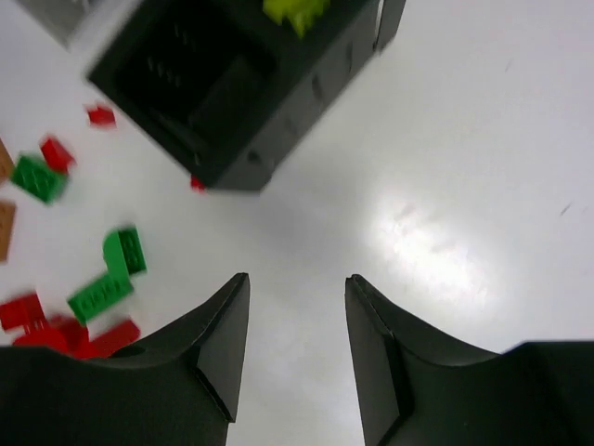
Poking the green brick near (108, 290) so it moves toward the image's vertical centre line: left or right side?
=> left
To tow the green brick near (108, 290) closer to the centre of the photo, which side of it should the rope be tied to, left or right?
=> right
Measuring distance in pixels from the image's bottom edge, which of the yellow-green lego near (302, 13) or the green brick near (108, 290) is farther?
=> the yellow-green lego
